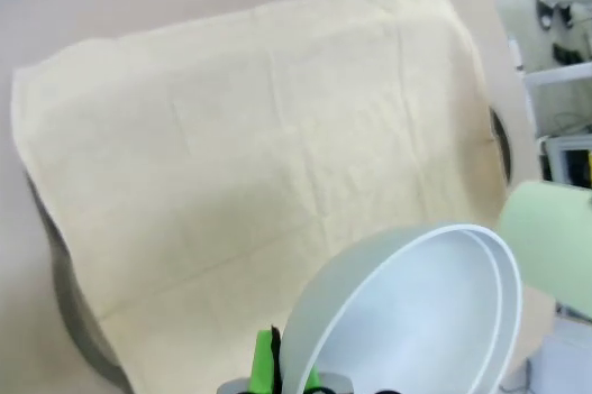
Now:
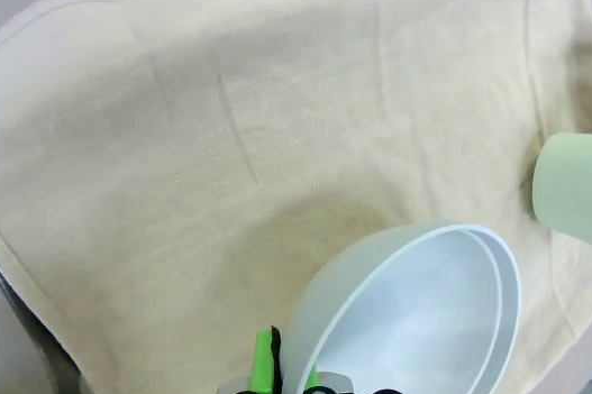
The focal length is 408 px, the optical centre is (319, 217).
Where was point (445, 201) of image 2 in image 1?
[323, 185]
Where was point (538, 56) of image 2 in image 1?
[413, 85]
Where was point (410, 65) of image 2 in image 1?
[296, 92]
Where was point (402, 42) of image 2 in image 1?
[290, 76]
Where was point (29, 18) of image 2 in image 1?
[63, 53]
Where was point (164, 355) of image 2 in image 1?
[121, 263]
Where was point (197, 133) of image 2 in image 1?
[154, 127]
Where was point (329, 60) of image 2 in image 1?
[238, 88]
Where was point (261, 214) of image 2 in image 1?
[189, 180]
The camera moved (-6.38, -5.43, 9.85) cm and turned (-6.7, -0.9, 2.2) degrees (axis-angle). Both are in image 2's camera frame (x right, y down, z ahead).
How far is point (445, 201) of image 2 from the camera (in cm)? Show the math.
Same point in image 1: (323, 185)
Lens distortion: small
Without the rotation = (323, 185) rotated by (6.7, 0.9, -2.2) degrees = (327, 136)
Shift in x = 327 − 445 = -118 px
Pixels from centre = 327 − 319 = 8 px
Depth = (focal length × move right − pixels from centre × move ahead) ÷ shift = (408 × (-6.38) − 8 × 9.85) ÷ (-118) = (-2603.04 − 78.8) ÷ (-118) = -2681.84 ÷ (-118) = 22.7 cm
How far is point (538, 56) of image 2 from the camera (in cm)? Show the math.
Same point in image 1: (413, 85)
Lens distortion: too large to triangulate
Depth ≈ 23.5 cm
